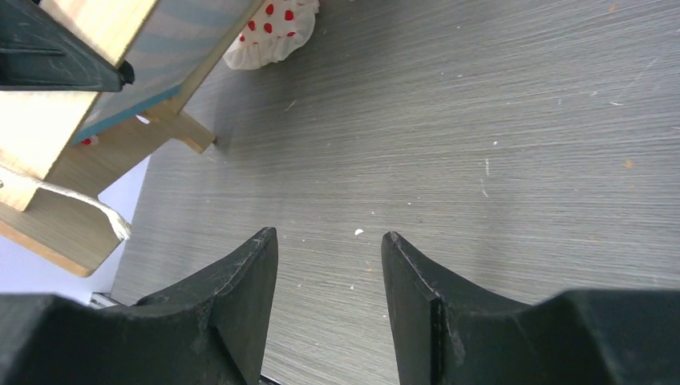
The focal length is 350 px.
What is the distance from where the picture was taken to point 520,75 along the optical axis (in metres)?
0.333

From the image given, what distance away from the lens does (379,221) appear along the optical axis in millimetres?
386

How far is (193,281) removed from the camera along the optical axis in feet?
0.295

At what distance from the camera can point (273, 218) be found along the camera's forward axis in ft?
1.597

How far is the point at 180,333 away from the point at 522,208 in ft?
1.027

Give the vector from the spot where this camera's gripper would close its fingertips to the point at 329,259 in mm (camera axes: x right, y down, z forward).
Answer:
(-4, 56, 264)

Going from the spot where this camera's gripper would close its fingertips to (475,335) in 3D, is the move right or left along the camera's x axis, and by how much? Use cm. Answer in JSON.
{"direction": "right", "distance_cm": 2.4}

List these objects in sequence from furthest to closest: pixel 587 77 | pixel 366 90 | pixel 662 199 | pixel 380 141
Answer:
pixel 366 90
pixel 380 141
pixel 587 77
pixel 662 199

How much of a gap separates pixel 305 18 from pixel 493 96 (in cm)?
32.0

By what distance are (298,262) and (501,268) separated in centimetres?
23.8

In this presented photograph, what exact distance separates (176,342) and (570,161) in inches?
12.99

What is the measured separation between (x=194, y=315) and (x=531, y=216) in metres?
0.306

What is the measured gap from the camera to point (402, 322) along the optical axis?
104mm

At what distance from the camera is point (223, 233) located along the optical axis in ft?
1.791

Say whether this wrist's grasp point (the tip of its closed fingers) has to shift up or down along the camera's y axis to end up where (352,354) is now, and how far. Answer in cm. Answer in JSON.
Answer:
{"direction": "down", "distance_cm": 14.9}

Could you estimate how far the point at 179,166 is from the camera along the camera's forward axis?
68.2 centimetres

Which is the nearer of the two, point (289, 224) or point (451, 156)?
point (451, 156)

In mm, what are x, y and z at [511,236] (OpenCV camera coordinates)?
(155, 35, 304)

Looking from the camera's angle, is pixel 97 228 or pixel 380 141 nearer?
pixel 97 228

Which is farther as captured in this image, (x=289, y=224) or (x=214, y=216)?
(x=214, y=216)

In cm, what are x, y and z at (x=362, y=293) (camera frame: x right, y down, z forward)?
(2.9, 10.5, 37.7)

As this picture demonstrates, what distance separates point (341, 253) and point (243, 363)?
31.3 cm

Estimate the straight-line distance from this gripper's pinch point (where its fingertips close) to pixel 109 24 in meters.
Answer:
0.206

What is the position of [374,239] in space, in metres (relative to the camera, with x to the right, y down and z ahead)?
(0.043, 0.047, 0.384)

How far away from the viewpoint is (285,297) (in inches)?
17.29

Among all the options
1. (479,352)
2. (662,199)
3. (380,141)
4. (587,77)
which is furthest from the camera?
(380,141)

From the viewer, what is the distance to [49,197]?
29.5cm
